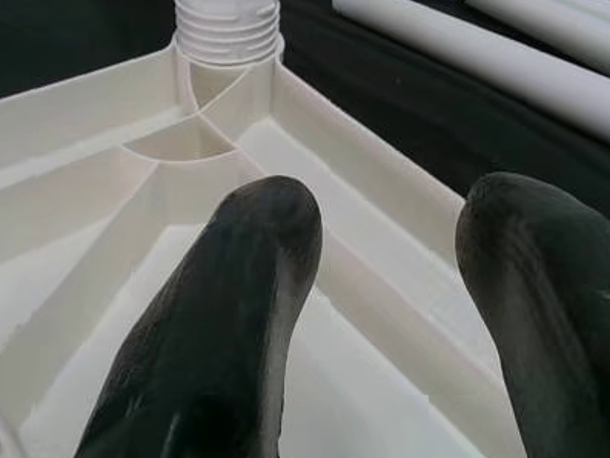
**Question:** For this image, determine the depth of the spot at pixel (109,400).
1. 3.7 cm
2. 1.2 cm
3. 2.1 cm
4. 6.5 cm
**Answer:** 4

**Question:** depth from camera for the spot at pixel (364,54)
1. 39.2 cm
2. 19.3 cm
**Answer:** 1

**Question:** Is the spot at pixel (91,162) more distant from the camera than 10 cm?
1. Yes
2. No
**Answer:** 1

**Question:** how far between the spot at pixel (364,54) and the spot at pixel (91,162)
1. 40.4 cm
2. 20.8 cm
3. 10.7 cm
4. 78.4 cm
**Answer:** 2

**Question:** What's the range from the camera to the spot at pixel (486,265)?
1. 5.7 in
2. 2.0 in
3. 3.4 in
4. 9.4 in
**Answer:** 3

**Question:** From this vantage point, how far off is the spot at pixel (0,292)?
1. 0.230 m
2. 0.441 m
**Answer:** 1

